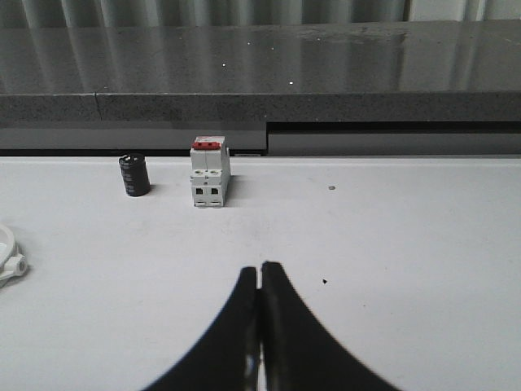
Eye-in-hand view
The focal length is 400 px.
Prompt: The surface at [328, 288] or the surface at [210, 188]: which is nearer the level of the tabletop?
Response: the surface at [328, 288]

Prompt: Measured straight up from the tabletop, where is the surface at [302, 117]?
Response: 0.065 m

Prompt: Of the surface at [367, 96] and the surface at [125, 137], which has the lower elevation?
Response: the surface at [125, 137]

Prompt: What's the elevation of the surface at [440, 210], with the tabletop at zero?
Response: 0.000 m

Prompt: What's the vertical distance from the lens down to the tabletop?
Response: 0.254 m

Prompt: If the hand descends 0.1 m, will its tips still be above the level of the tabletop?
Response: yes

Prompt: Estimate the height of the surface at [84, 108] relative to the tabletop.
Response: 0.078 m

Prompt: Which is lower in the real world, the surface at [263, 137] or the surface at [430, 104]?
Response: the surface at [263, 137]

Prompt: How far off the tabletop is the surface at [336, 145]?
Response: 0.015 m

